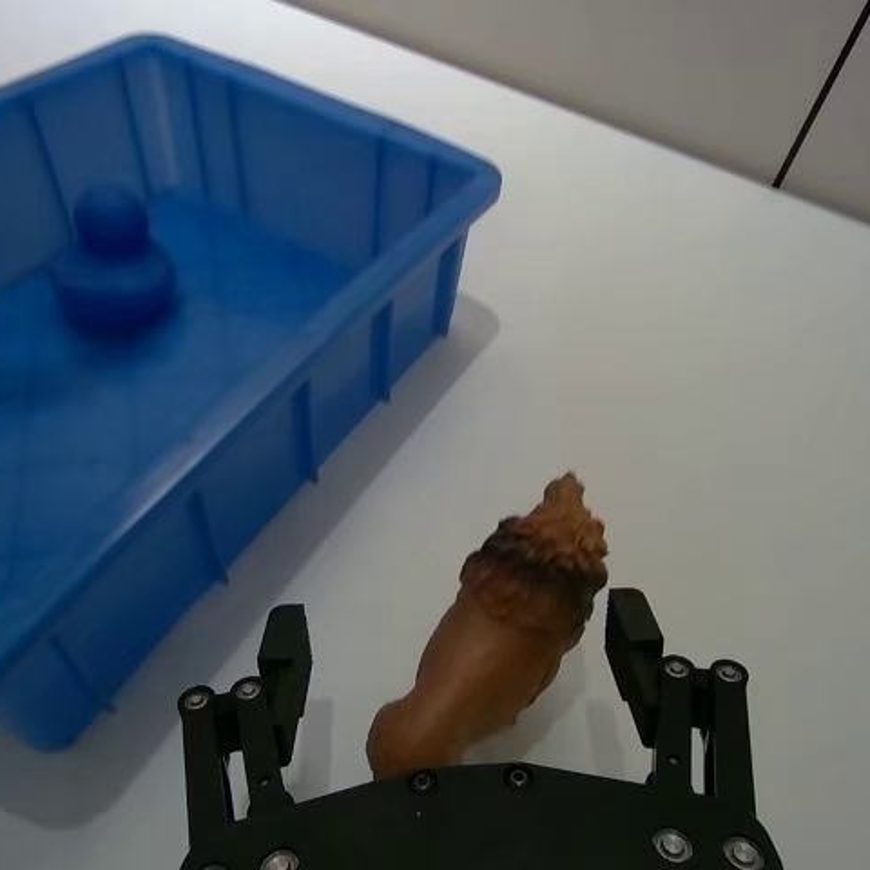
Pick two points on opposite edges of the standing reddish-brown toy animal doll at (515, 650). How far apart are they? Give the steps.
Real size ≈ 3.1 cm
Endpoints: (448, 611), (556, 674)
Size in pixels = √((556 - 448)² + (674 - 611)²) = 125 px
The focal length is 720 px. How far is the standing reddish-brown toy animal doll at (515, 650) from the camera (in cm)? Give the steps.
Depth = focal length · real size / size in pixels = 720 · 3.1 / 125 = 17.9 cm
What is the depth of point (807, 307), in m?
0.35
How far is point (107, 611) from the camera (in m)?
0.17
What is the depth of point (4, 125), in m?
0.26
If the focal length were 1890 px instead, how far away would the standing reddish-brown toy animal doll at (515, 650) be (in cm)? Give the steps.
Depth = focal length · real size / size in pixels = 1890 · 3.1 / 125 = 46.9 cm
